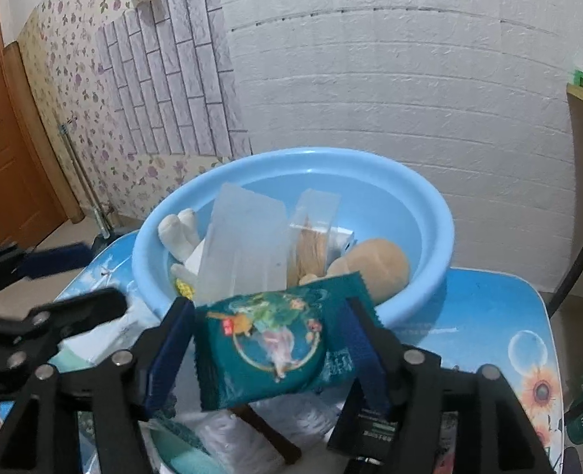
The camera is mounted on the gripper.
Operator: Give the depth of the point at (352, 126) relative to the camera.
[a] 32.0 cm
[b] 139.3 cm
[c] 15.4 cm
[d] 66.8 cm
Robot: d
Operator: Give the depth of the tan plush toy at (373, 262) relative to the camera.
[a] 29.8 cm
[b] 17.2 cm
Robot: b
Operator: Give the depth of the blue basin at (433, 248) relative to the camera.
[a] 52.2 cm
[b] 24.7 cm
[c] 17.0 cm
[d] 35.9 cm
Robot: c
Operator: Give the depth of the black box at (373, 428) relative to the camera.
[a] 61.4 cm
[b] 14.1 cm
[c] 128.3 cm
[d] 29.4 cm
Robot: b
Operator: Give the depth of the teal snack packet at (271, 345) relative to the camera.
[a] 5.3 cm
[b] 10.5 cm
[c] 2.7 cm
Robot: b
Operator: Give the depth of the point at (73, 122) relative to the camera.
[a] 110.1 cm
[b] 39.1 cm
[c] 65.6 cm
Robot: a
